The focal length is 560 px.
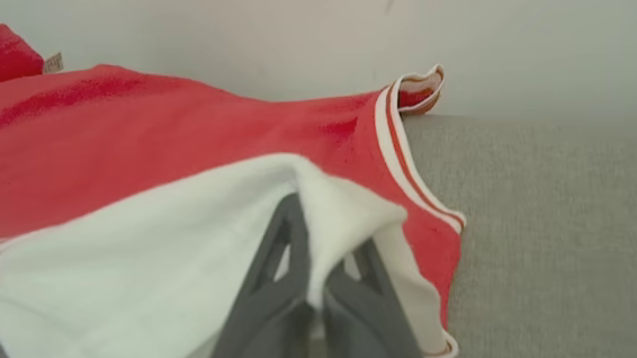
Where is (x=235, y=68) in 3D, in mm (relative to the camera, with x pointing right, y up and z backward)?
(-72, 97, -479)

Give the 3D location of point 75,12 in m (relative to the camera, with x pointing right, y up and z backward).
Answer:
(-0.215, 0.147, -0.486)

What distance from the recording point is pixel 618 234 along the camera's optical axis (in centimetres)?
25.1

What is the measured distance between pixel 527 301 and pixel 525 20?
0.23 metres

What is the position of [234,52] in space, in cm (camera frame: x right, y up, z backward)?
(-7.2, 10.8, -47.0)

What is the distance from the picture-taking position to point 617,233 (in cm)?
25.1

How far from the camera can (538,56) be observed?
399 mm

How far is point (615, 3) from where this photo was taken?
35.9cm

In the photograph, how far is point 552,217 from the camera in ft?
0.86

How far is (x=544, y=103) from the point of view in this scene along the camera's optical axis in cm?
42.7

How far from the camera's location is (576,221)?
0.855 ft

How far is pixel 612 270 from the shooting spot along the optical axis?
0.23 meters

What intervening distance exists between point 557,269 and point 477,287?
1.45 inches

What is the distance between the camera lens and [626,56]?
38.2 cm

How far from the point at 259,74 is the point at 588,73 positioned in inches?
10.32
